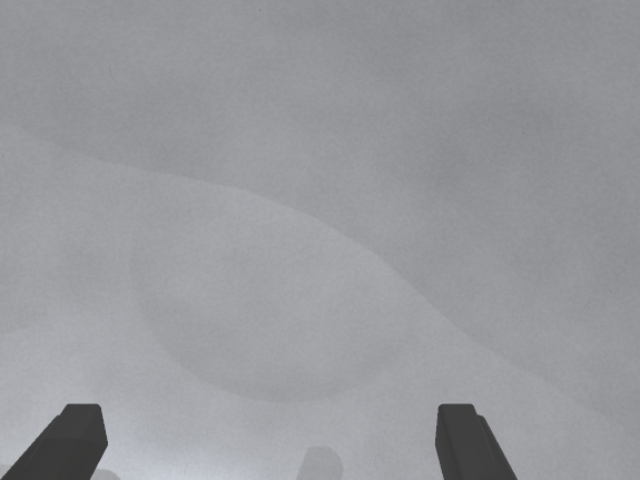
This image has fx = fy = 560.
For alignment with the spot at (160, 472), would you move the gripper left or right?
Left!
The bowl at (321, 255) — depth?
Estimated at 13.6 centimeters.
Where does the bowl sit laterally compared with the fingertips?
It's 0.8 centimeters to the right.
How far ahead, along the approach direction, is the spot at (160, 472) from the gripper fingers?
Close to 3.7 centimeters.
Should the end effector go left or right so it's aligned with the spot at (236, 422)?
Left for the spot at (236, 422).
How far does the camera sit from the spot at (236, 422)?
About 15.5 centimeters from the camera.
